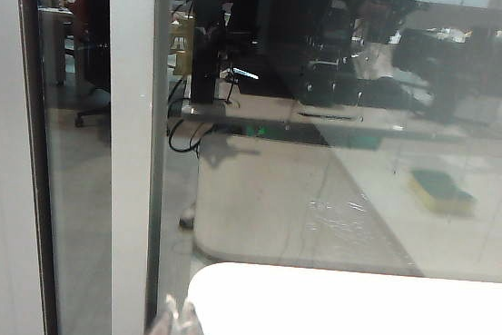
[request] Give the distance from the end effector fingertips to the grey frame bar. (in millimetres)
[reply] Roughly 287 millimetres.
